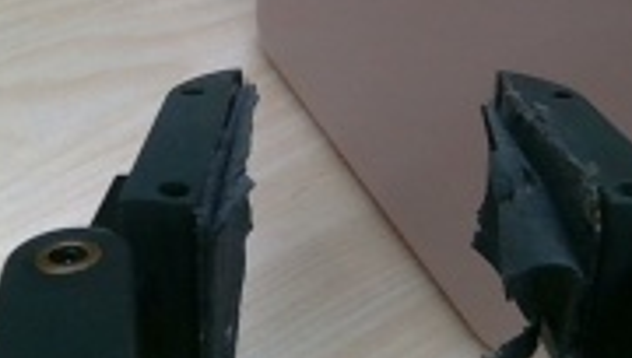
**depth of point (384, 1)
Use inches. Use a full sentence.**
Point (384, 1) is at a depth of 6.8 in.

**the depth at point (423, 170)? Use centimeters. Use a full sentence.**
The distance from the camera to point (423, 170) is 19.1 cm.

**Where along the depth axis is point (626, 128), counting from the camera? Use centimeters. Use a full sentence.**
The distance between the lens and point (626, 128) is 11.3 cm.

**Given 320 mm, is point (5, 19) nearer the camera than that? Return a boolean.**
True

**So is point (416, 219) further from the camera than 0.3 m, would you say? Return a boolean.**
False

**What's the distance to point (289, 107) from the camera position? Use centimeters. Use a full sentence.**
Seen from the camera, point (289, 107) lies at a depth of 24.1 cm.

